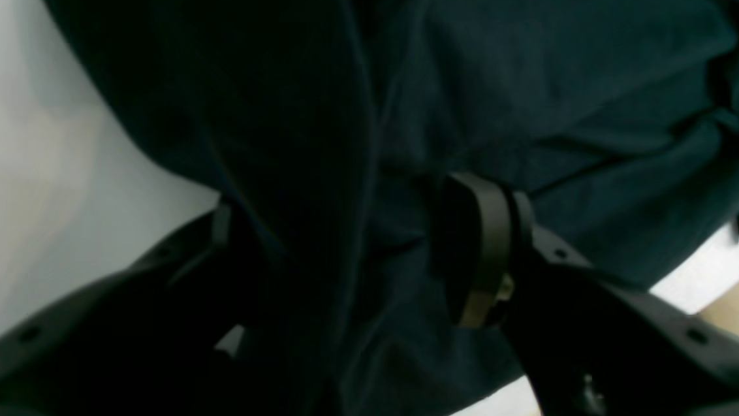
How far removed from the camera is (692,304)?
0.258 metres

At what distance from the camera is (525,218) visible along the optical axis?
0.268 ft

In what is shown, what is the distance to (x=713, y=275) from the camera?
256 millimetres

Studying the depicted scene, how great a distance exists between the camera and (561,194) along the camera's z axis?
15.5cm

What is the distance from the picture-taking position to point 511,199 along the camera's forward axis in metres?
0.083

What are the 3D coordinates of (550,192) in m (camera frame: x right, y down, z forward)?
(0.078, -0.006, 0.154)

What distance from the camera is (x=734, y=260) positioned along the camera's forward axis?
0.262 metres

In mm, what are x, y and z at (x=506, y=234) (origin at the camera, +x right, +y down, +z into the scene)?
(31, 6, 81)

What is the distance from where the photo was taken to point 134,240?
0.339ft

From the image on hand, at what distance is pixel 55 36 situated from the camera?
8.6cm

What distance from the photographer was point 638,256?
17.2cm
